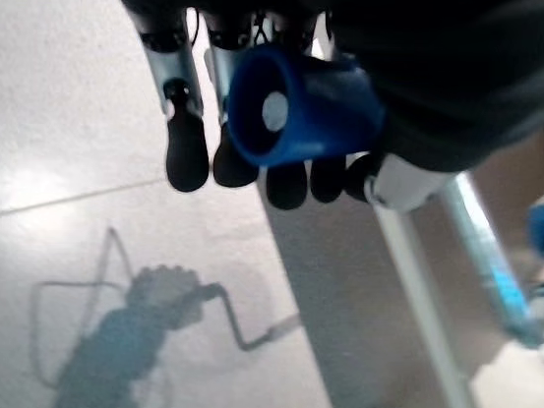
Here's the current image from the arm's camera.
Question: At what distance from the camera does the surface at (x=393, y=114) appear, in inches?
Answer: Roughly 3.0 inches.

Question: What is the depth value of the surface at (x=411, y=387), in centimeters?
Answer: Roughly 58.1 centimeters.

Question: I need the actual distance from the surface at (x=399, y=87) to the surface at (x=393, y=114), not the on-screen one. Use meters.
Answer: Roughly 0.012 meters.

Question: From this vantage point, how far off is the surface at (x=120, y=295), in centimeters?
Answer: Roughly 40.7 centimeters.

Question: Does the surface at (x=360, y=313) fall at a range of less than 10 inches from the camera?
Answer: No.

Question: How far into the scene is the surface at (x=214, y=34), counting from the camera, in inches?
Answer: Roughly 4.2 inches.

